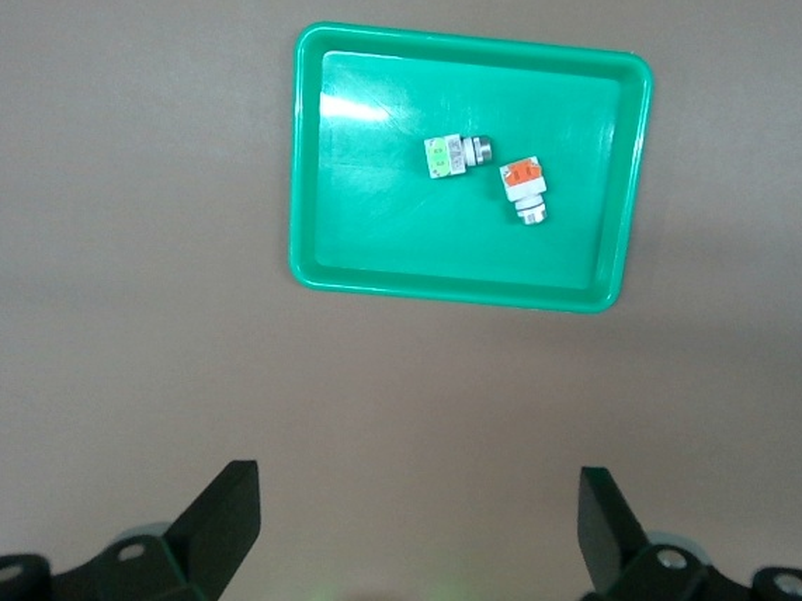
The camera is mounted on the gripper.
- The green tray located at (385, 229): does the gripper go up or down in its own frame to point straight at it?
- up
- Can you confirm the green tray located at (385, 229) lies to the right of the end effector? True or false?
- false
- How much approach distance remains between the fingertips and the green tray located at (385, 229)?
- approximately 0.408 m
